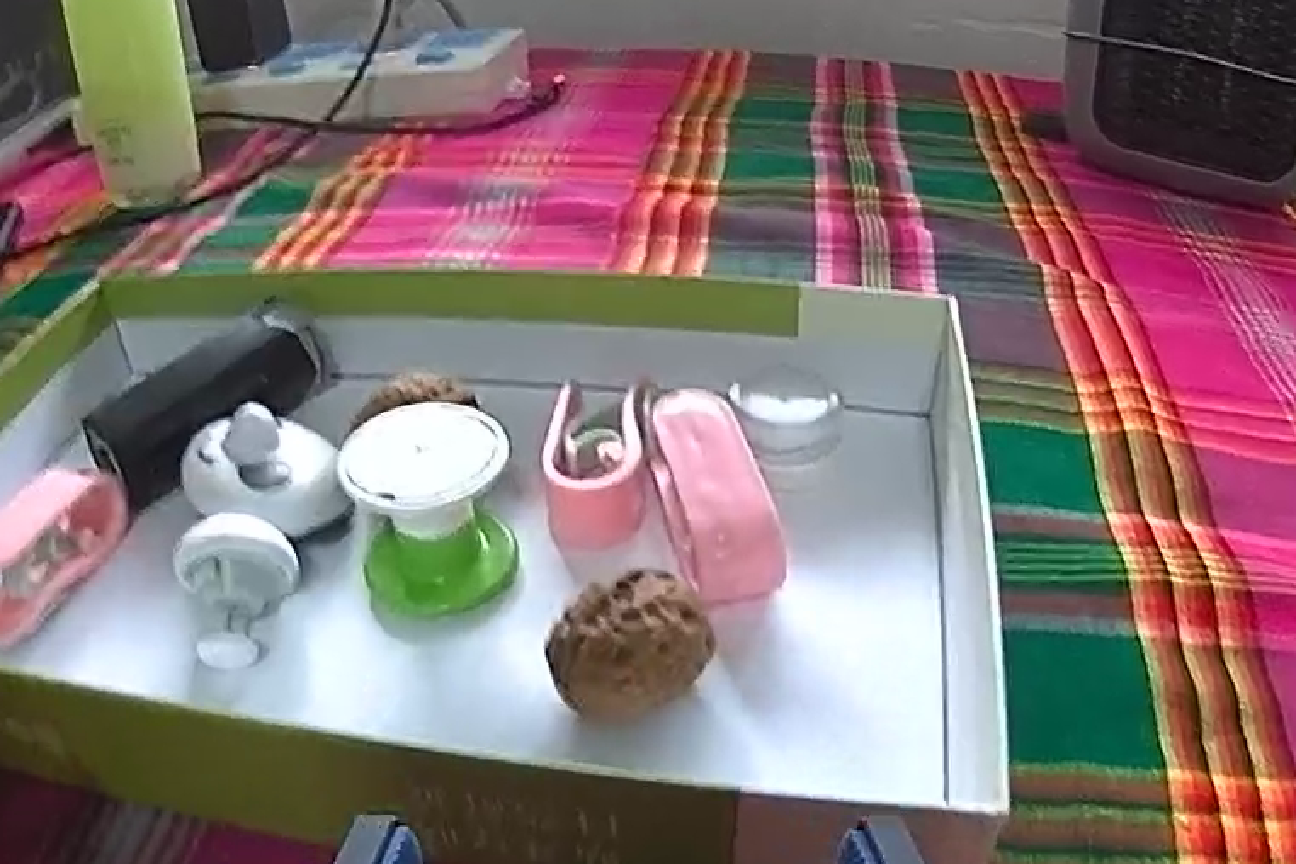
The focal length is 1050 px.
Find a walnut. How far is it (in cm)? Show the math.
Location: (630, 642)
Edge pixels: (554, 681), (702, 607)
Span in pixels = √((702 - 554)² + (681 - 607)²) = 165 px
Physical span ≈ 2.9 cm
Distance from the camera = focal length · physical span / span in pixels = 1050 · 2.9 / 165 = 18.5 cm
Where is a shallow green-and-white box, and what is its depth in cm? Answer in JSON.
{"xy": [847, 696], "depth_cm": 19.4}
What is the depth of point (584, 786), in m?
0.143
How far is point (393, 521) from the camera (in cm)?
22.6
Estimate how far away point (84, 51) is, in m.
0.363
